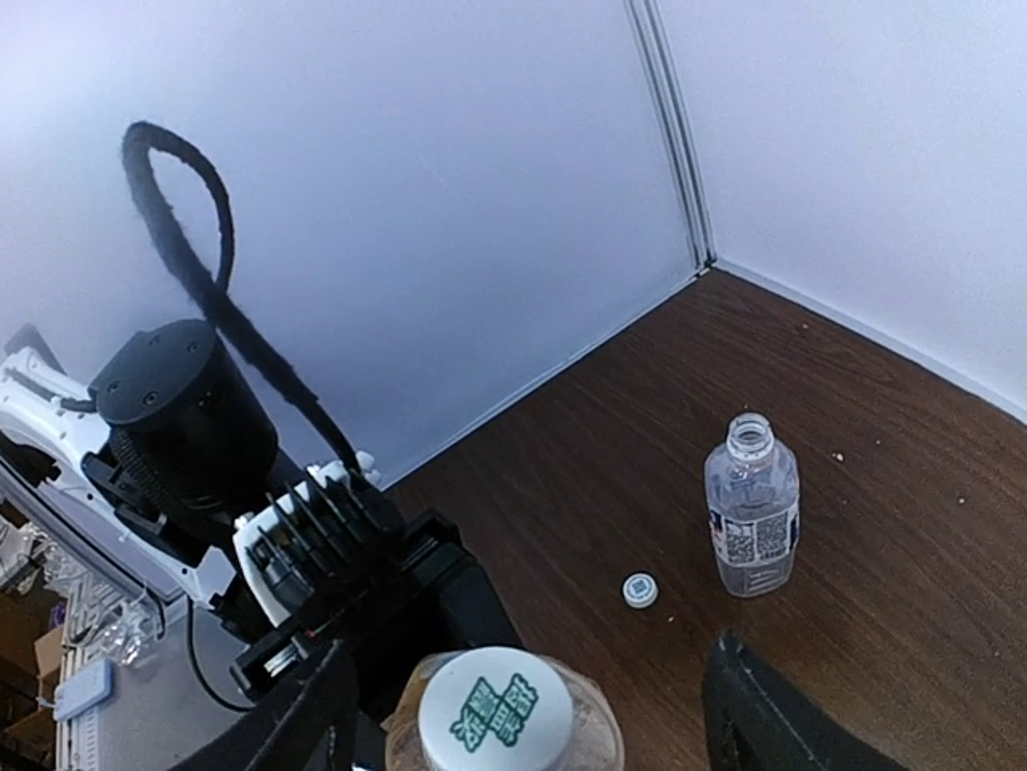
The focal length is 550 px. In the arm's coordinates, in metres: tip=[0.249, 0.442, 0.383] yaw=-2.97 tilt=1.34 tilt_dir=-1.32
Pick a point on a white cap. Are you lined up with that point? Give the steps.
White cap: pixel (498, 707)
Going straight down, the gripper lands at: (529, 673)
Gap right in the picture ≈ -0.005 m
Gap up in the picture ≈ -0.007 m
Picture right, in the arm's axes = (cos(yaw), sin(yaw)) = (cos(-2.97), sin(-2.97)) = (-0.985, -0.171)
Picture up, in the arm's axes = (-sin(yaw), cos(yaw)) = (0.171, -0.985)
Move = gap right · picture right + gap up · picture up = -0.005 · (-0.985, -0.171) + (-0.007) · (0.171, -0.985) = (0.004, 0.008) m
Target = tip + move = (0.249, 0.442) + (0.004, 0.008) = (0.253, 0.450) m
Length of the move = √(0.004² + 0.008²) = 0.009 m
Lined up (within 0.02 m)? 0.009 < 0.02, so yes
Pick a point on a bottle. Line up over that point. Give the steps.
Bottle: pixel (750, 473)
Going straight down, the gripper lands at: (529, 673)
Gap right in the picture ≈ 0.087 m
Gap up in the picture ≈ 0.185 m
Picture right, in the arm's axes = (cos(yaw), sin(yaw)) = (cos(-2.97), sin(-2.97)) = (-0.985, -0.171)
Picture up, in the arm's axes = (-sin(yaw), cos(yaw)) = (0.171, -0.985)
Move = gap right · picture right + gap up · picture up = 0.087 · (-0.985, -0.171) + 0.185 · (0.171, -0.985) = (-0.054, -0.197) m
Target = tip + move = (0.249, 0.442) + (-0.054, -0.197) = (0.195, 0.245) m
Length of the move = √((-0.054)² + (-0.197)²) = 0.204 m
Lined up already (within 0.02 m)? 0.204 ≥ 0.02, so no
